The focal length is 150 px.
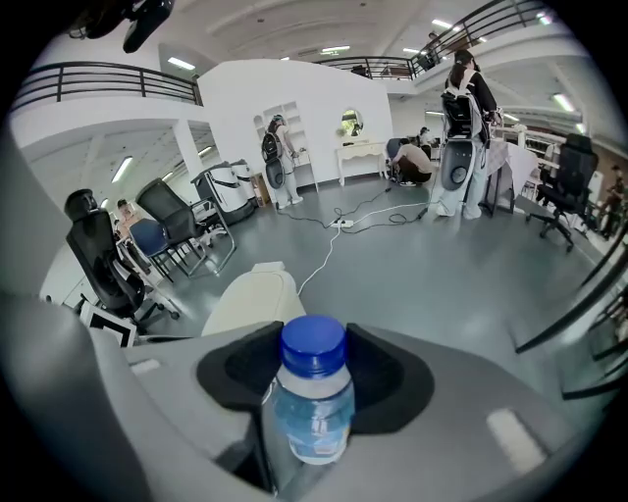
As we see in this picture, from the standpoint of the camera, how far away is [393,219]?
132.2 centimetres

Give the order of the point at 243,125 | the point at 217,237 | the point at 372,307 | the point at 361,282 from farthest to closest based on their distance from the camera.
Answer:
the point at 243,125 > the point at 217,237 > the point at 361,282 > the point at 372,307

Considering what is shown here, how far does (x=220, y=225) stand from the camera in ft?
7.246

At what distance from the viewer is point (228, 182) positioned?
84.21 inches

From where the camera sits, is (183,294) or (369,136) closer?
(183,294)

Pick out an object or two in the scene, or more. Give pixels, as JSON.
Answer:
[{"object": "bottle", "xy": [314, 412]}]

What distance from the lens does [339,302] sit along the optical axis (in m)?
0.748

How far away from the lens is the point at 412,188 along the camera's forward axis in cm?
195.8

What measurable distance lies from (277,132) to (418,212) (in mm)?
2231

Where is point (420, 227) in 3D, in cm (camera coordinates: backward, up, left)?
(-110.2, 18.7, -89.2)

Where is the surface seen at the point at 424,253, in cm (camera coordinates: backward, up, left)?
(-86.7, -2.4, -73.2)

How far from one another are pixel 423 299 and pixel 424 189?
2.014 meters

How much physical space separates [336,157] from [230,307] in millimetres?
3377

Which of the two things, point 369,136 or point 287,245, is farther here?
point 369,136

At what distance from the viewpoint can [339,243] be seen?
119.6 cm

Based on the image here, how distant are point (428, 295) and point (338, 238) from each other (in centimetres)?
80.2

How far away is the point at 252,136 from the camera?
2537mm

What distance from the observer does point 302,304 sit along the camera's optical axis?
78.5 cm
